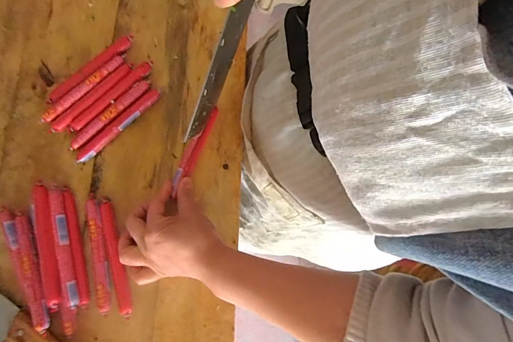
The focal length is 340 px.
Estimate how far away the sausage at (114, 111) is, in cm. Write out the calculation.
Edge pixels: (70, 148), (148, 81)
Actual size ≈ 13.8 cm
Apparent size = sqrt((148 - 70)^2 + (148 - 81)^2) = 103 px
Distance = focal length * actual size / apparent size = 340 * 13.8 / 103 = 45.6 cm
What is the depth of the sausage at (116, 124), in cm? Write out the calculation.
Edge pixels: (77, 162), (158, 91)
Actual size ≈ 14.5 cm
Apparent size = sqrt((158 - 77)^2 + (162 - 91)^2) = 108 px
Distance = focal length * actual size / apparent size = 340 * 14.5 / 108 = 45.6 cm
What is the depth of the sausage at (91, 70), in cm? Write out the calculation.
Edge pixels: (48, 101), (131, 37)
Actual size ≈ 14.6 cm
Apparent size = sqrt((131 - 48)^2 + (101 - 37)^2) = 105 px
Distance = focal length * actual size / apparent size = 340 * 14.6 / 105 = 47.3 cm
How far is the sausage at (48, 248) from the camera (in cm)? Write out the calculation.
Edge pixels: (37, 184), (54, 311)
Actual size ≈ 15.4 cm
Apparent size = sqrt((54 - 37)^2 + (311 - 184)^2) = 128 px
Distance = focal length * actual size / apparent size = 340 * 15.4 / 128 = 40.9 cm
